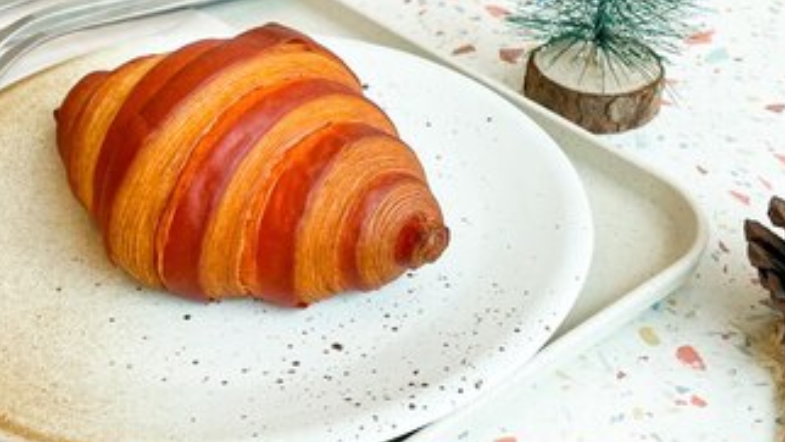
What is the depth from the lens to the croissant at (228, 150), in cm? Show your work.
Edge pixels: (62, 165), (423, 167)
True size parallel to the image plane ≈ 11.2 cm
Size in pixels = √((423 - 62)² + (167 - 165)²) = 361 px
Focal length ≈ 1210 px
Depth = focal length × true size / size in pixels = 1210 × 11.2 / 361 = 37.5 cm
